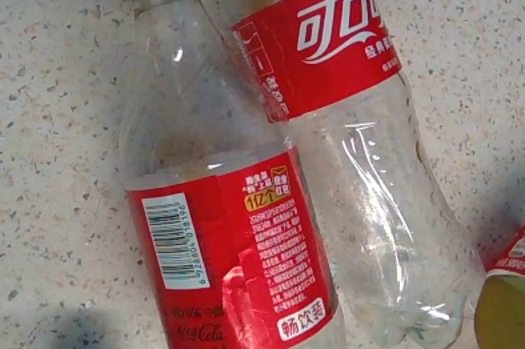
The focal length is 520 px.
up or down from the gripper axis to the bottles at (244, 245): down
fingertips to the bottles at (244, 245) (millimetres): 83
